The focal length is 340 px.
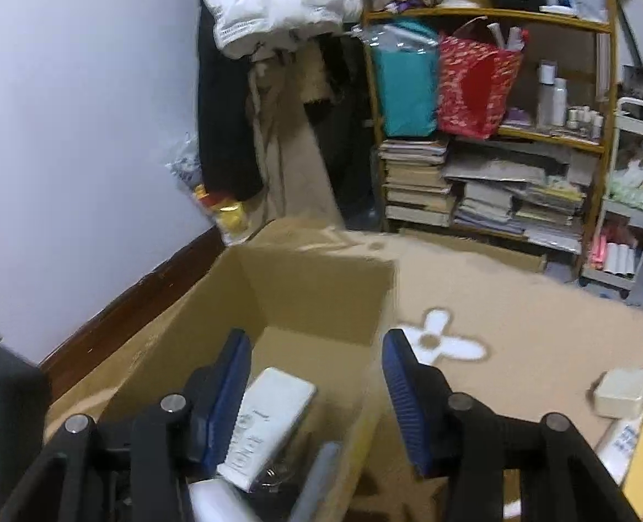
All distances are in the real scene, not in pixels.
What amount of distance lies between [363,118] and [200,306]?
3.171ft

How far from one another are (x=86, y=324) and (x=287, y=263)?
108.4 cm

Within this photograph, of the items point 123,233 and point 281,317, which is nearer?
point 281,317

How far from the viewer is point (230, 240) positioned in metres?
1.189

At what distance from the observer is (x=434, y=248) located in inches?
17.70

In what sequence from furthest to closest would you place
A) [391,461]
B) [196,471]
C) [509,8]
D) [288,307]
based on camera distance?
[509,8]
[288,307]
[391,461]
[196,471]

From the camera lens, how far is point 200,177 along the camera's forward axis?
1.015 meters

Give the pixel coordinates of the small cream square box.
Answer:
[623, 392]

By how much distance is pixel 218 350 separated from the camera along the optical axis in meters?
0.283

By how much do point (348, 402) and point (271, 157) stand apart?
895mm

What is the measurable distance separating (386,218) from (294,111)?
463mm

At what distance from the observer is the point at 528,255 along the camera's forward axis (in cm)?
93.0

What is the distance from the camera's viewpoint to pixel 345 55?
988mm

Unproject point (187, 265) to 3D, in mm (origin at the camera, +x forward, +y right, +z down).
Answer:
(1255, -520, 20)

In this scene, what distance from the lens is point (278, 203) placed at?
1.126m

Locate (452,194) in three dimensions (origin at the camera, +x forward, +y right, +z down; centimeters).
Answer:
(98.7, 40.7, -20.4)

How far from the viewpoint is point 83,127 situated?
2.623 ft

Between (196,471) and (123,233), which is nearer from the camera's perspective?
(196,471)
